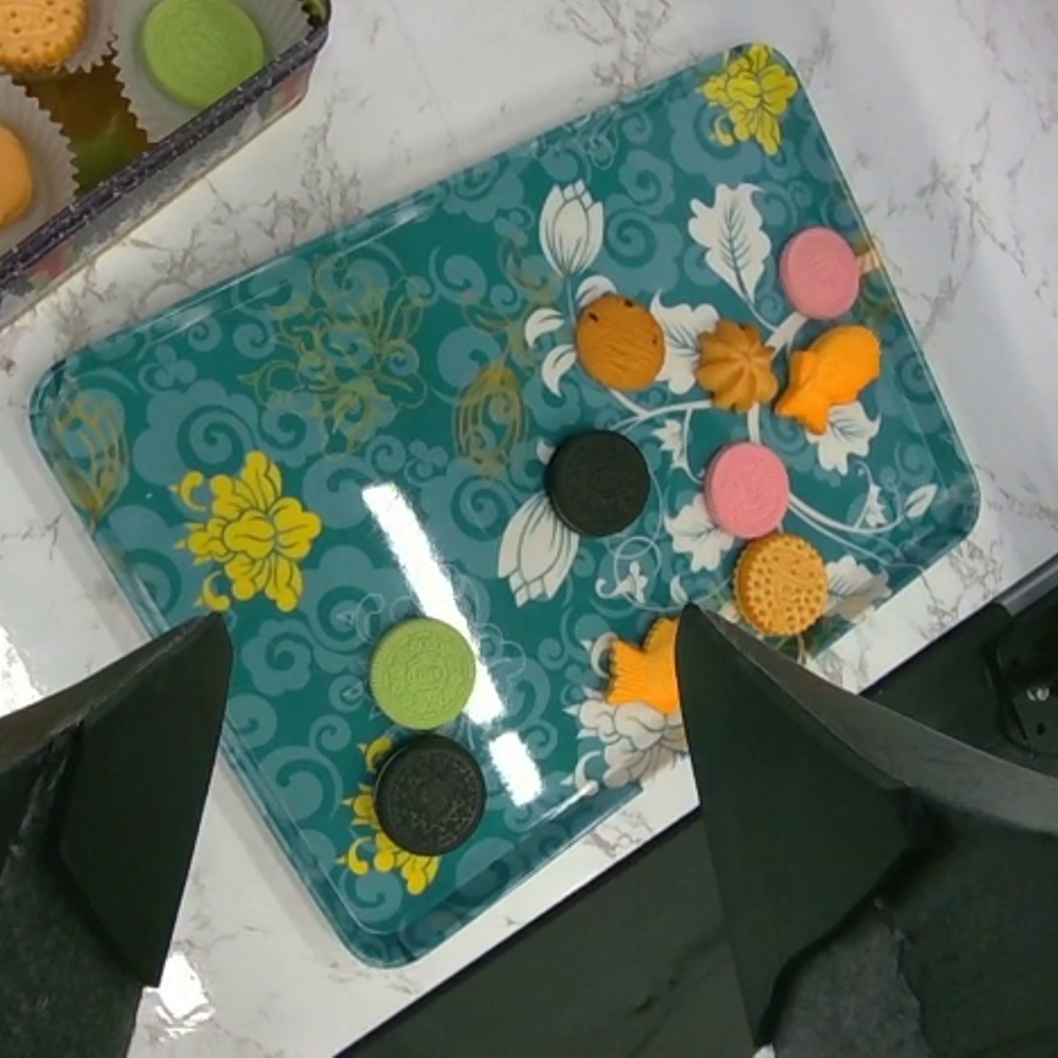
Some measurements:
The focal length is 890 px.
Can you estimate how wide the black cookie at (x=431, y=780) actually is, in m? roughly 0.045 m
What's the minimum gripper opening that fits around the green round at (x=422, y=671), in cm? roughly 4.3 cm
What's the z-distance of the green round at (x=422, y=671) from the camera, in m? roughly 0.355 m
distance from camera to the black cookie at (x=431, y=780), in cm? roughly 35.1 cm
